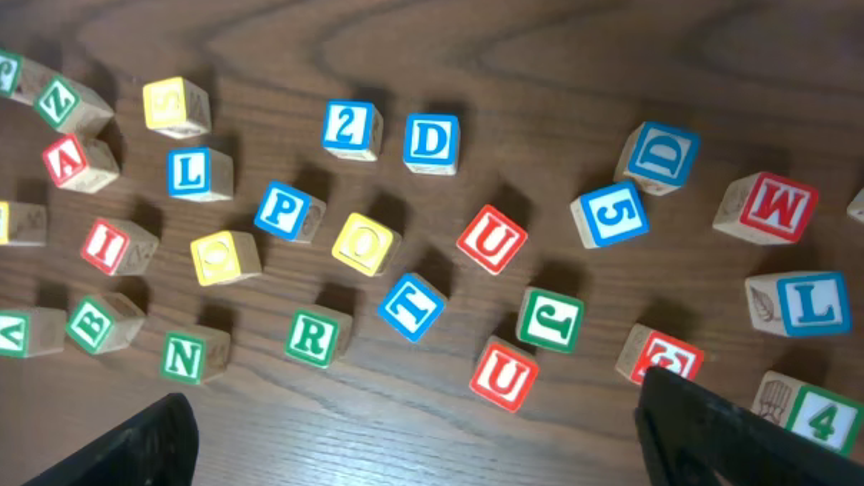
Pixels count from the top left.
Question: If you use the light-wood cube seen at (7, 222) as a reference, is the yellowish cube seen at (366, 245) on the left or the right in the photo?
Answer: Right.

Question: Is the green-lettered cube seen at (551, 315) more than 30 cm distant from the gripper fingertips along a straight line?
Answer: No.

Question: Relative to the green-lettered cube seen at (551, 315), is the light-wood cube seen at (7, 222) up or down in the image?
Answer: Up.

Question: Is a 9 cm forward movement of the gripper going to undershoot the yellowish cube seen at (366, 245) with the fingertips?
Answer: Yes.

